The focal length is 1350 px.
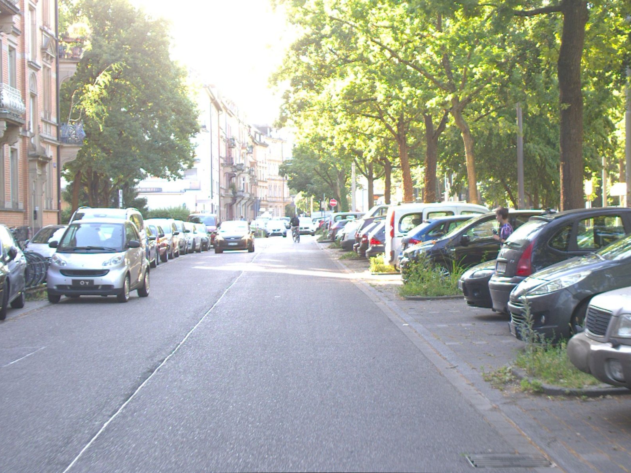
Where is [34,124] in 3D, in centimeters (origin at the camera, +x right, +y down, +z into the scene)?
(-925, -366, 4442)

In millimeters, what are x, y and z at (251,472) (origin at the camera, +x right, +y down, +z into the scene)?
(-383, 1411, 8136)

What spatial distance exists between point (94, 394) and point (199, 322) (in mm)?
7852

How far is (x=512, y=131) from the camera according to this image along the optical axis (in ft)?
193

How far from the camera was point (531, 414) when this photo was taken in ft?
33.7

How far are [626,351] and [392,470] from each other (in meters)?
1.92

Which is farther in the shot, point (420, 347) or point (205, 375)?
point (420, 347)

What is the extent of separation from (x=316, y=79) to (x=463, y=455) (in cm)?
5045

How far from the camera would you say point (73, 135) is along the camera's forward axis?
58.1 m

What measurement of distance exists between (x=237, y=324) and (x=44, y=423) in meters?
8.93

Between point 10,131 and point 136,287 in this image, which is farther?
point 10,131

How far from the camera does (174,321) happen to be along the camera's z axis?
1999cm

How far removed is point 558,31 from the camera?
29135 mm

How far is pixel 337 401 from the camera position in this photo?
36.9 ft

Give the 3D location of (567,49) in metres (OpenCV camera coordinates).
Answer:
(5.41, -4.00, 29.02)

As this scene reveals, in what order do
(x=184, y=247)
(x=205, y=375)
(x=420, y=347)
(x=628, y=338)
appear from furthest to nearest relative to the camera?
(x=184, y=247) → (x=420, y=347) → (x=205, y=375) → (x=628, y=338)

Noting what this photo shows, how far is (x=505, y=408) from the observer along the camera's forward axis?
10.7 m

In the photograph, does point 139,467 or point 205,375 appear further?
point 205,375

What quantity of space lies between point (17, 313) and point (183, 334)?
4.48m

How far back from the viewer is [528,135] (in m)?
62.8

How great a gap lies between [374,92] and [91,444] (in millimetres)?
42414

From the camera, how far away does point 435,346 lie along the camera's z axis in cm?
1586

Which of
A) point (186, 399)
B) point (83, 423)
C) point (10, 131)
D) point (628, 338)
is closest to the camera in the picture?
point (628, 338)
